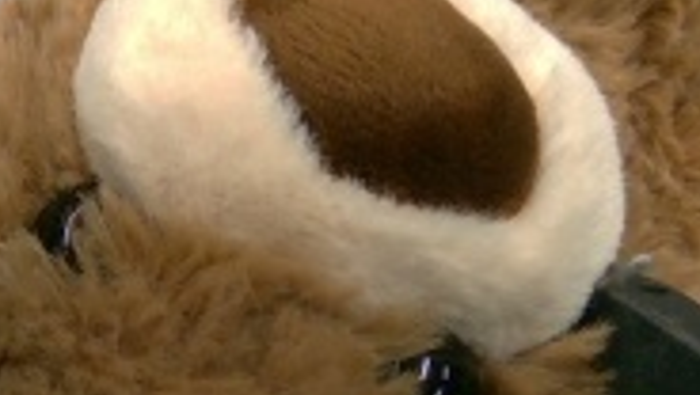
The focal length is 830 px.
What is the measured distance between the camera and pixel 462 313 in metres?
0.09

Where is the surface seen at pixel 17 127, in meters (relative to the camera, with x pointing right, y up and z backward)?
(-0.037, 0.008, -0.089)

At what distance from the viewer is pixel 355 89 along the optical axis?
0.277ft

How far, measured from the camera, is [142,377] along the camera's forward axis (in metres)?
0.08

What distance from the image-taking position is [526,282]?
0.289 feet

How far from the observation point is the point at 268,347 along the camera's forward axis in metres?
0.08

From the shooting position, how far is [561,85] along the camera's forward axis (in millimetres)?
94

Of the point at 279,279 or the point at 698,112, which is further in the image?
the point at 698,112

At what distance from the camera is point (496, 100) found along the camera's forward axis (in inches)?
3.46

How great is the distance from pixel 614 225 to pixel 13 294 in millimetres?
64

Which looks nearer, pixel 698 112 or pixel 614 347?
pixel 614 347

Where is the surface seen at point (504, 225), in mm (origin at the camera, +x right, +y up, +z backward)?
(15, -3, -87)

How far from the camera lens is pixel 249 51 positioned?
85 millimetres

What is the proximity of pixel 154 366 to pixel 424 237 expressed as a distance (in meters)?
0.03

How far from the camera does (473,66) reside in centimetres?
8.8

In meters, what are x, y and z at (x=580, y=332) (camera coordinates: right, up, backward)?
(0.024, -0.015, -0.094)

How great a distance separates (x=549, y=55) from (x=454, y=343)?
33mm

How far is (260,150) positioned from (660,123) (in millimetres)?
71

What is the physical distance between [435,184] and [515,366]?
0.072 ft

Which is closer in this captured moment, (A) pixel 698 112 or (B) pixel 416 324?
(B) pixel 416 324

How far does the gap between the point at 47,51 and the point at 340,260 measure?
44 mm
